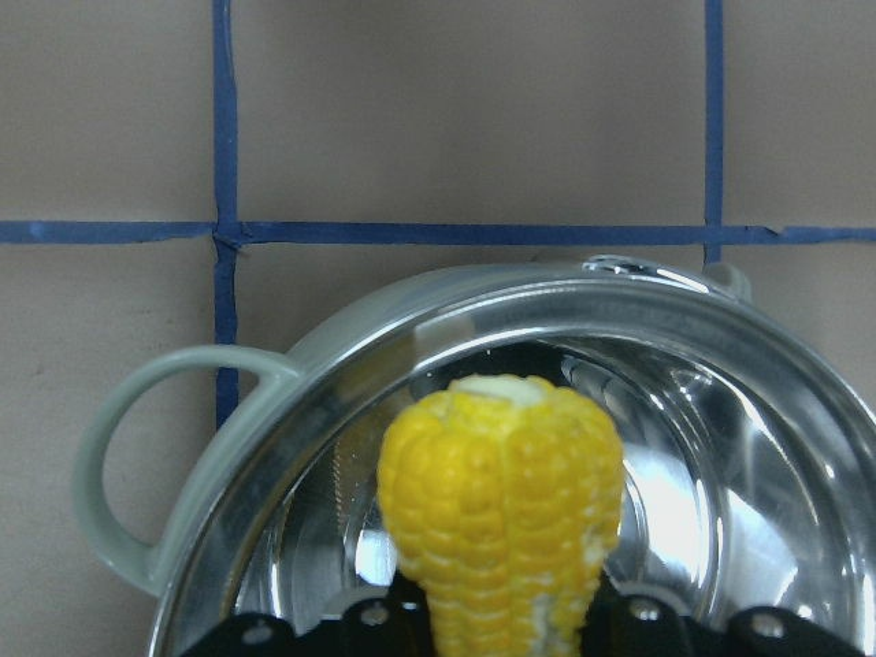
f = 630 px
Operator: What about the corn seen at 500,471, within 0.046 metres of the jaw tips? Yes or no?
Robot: No.
